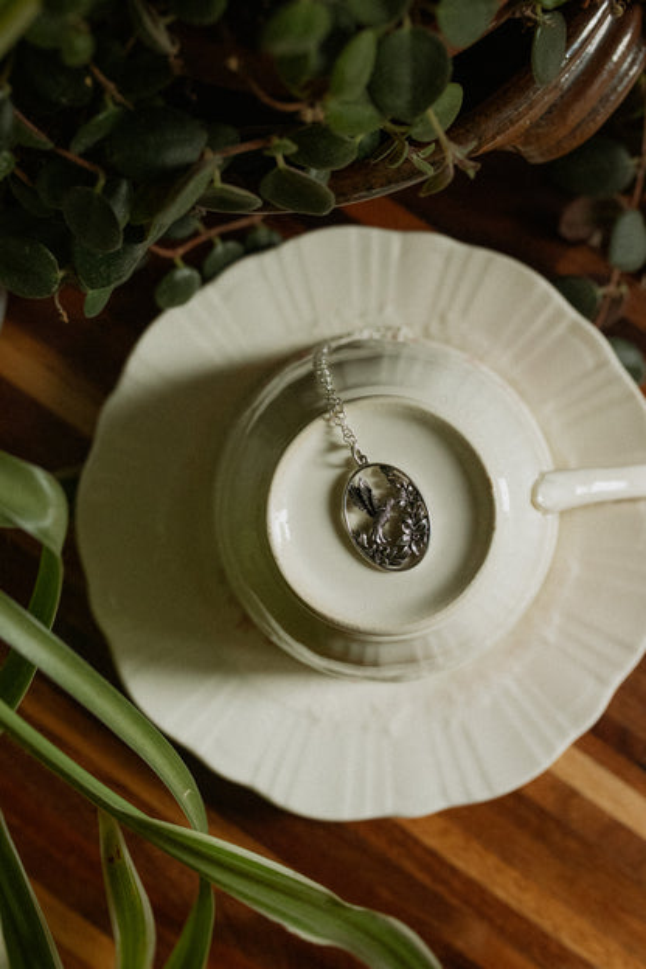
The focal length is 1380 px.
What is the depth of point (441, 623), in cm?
30.6
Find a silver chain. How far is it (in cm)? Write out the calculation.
Location: (331, 390)
Edges: (353, 458), (356, 333)
Span in the image = √((356 - 353)² + (458 - 333)²) = 125 px
Real span ≈ 2.8 cm
Distance = focal length × real span / span in the image = 1380 × 2.8 / 125 = 30.9 cm
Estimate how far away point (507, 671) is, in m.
0.343
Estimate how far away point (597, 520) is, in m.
0.345
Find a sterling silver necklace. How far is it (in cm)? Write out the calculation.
Location: (376, 491)
Edges: (317, 351), (404, 569)
Span in the image = √((404 - 317)² + (569 - 351)²) = 235 px
Real span ≈ 5.2 cm
Distance = focal length × real span / span in the image = 1380 × 5.2 / 235 = 30.5 cm
